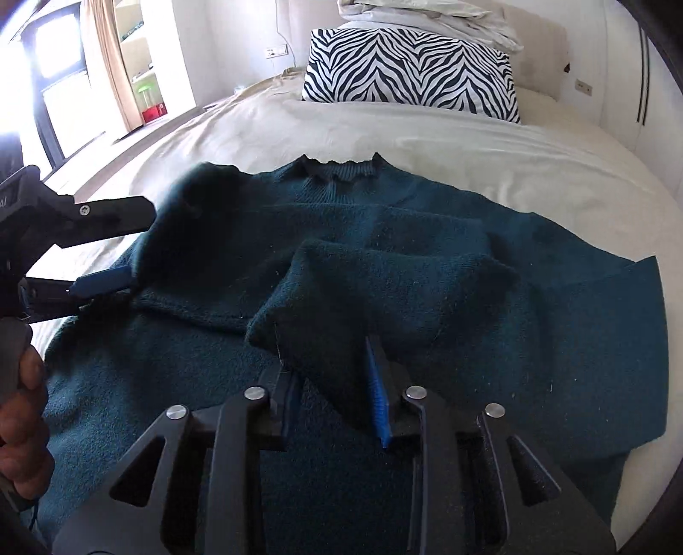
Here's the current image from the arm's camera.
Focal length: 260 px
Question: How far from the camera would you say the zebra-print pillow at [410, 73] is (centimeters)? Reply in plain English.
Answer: Relative to the camera, the zebra-print pillow at [410, 73] sits at a depth of 50.2 cm.

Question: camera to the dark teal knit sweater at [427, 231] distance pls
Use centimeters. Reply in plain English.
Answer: The range from the camera to the dark teal knit sweater at [427, 231] is 19.1 cm.

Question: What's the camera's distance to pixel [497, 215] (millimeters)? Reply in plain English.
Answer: From the lens, pixel [497, 215] is about 210 mm away.

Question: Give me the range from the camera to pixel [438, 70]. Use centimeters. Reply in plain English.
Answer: Relative to the camera, pixel [438, 70] sits at a depth of 47.9 cm.

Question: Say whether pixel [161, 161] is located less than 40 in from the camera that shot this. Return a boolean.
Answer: True

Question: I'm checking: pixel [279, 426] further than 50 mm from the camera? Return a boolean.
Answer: True

